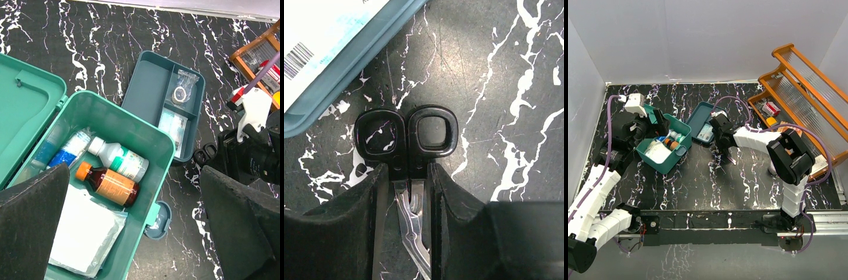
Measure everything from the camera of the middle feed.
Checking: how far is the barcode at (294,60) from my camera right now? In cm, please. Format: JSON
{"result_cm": 12.2}

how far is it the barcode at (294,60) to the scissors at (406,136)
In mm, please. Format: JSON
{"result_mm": 72}

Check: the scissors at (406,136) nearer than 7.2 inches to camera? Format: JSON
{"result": true}

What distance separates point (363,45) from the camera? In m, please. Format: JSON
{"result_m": 0.125}

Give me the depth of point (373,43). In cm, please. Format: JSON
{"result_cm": 10.9}

